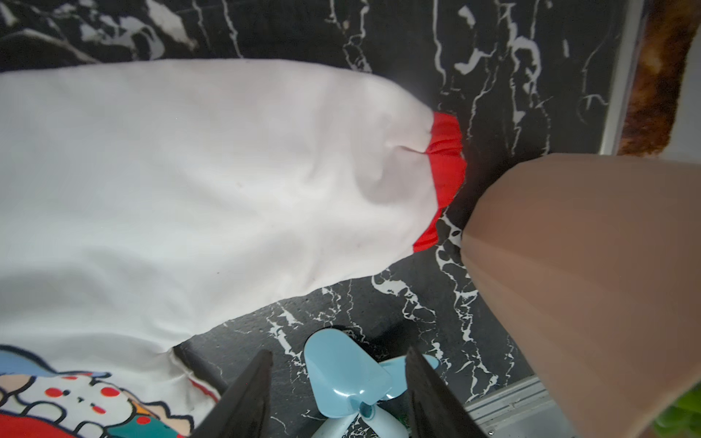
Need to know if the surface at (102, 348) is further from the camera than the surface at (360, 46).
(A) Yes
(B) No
A
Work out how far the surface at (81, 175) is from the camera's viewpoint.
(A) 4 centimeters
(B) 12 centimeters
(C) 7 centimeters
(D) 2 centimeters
B
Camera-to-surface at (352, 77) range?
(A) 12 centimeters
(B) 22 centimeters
A
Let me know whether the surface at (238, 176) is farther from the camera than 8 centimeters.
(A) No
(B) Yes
B
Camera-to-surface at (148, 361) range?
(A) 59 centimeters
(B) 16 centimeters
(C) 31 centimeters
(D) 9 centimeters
B
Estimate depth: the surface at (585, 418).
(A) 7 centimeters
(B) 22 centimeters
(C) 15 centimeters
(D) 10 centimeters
D
